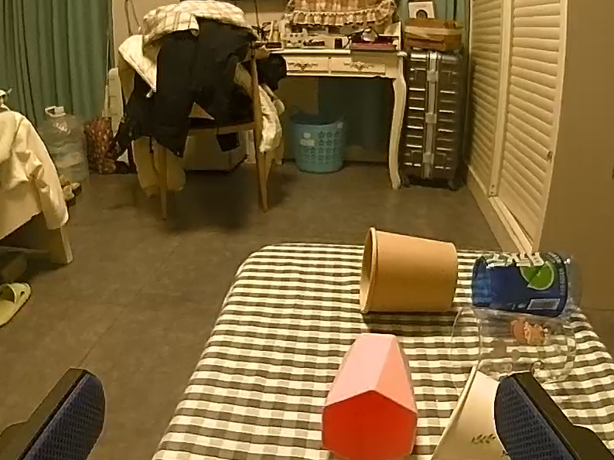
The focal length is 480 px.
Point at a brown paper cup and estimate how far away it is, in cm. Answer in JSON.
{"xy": [408, 273], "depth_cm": 44.9}
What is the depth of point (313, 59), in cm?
226.7
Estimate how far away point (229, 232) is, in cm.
195.9
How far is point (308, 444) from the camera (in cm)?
32.5
